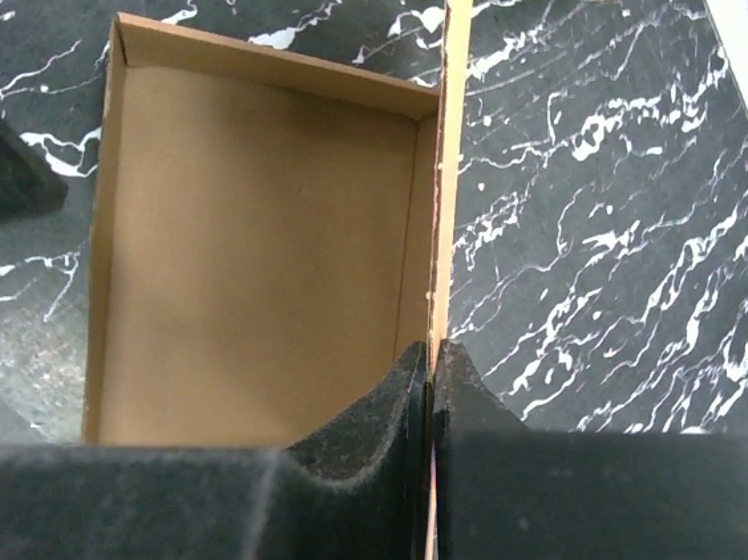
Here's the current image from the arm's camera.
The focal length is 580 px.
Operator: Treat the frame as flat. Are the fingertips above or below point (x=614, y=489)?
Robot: Above
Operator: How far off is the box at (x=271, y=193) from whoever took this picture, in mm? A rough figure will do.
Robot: 360 millimetres
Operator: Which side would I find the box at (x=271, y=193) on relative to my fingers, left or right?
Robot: Left
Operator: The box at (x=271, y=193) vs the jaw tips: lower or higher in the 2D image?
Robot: Higher
